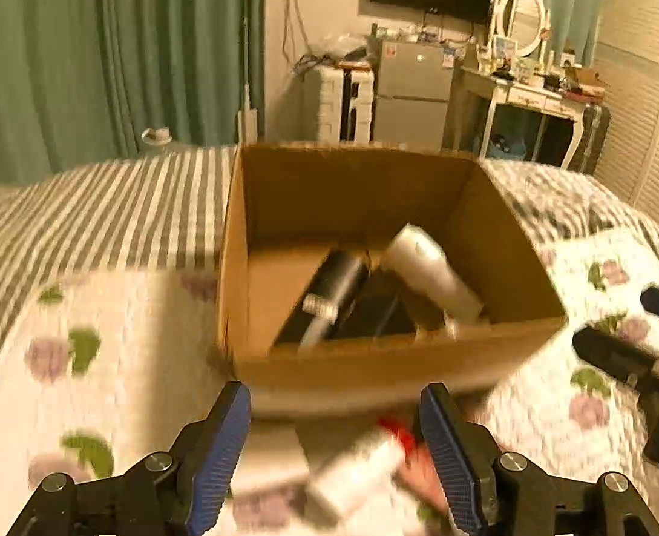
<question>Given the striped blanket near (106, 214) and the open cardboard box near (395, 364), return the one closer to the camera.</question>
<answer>open cardboard box</answer>
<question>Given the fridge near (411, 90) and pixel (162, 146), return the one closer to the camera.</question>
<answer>pixel (162, 146)</answer>
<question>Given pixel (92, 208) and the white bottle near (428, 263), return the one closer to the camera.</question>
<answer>white bottle near (428, 263)</answer>
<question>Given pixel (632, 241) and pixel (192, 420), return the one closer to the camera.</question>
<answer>pixel (192, 420)</answer>
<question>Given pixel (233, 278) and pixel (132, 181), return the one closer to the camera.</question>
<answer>pixel (233, 278)</answer>
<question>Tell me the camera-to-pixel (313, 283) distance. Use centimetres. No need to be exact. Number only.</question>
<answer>32</answer>
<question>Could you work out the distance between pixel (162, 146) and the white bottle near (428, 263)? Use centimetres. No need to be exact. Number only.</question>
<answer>143</answer>
